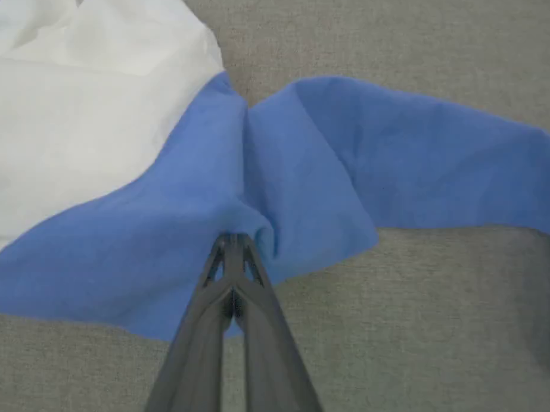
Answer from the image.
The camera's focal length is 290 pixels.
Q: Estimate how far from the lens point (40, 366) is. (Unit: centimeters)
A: 13.7 cm
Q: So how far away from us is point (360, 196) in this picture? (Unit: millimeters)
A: 157 mm
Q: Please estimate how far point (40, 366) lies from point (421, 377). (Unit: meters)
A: 0.191 m
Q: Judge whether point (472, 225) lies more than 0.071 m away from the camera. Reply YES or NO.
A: YES
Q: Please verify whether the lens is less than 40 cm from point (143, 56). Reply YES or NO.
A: YES
